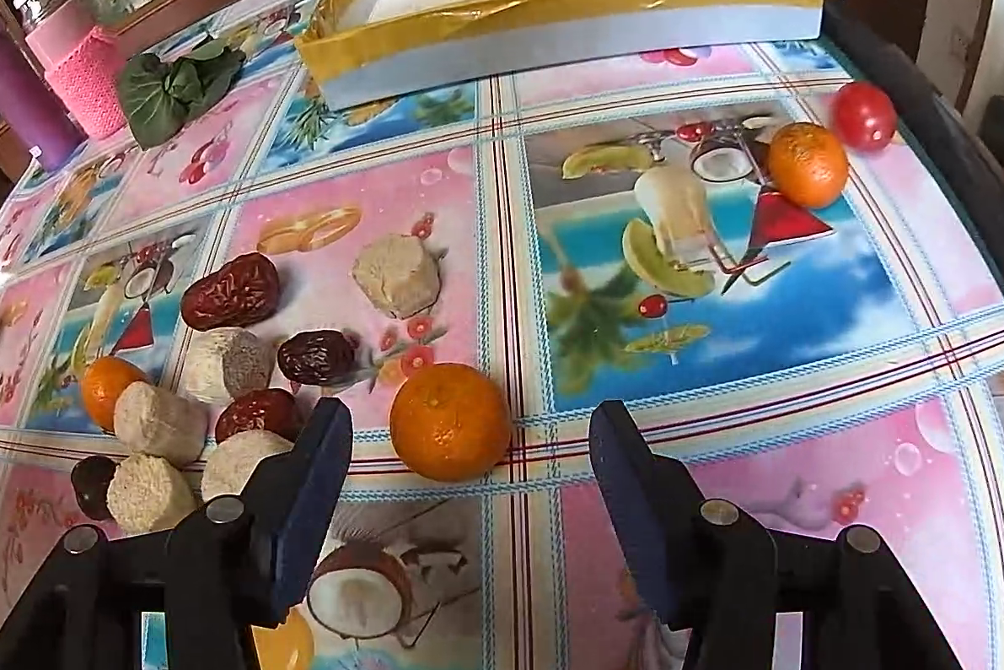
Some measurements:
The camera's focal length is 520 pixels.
Quick check: how far is the red fruit @ (861,111) from the purple flask @ (46,134)?
Answer:
about 69.5 cm
Tell me the width of the small orange @ (449,416) in the real world.
Answer:
about 3.3 cm
What's the depth of the purple flask @ (46,134) in this frame?
Answer:
about 42.7 cm
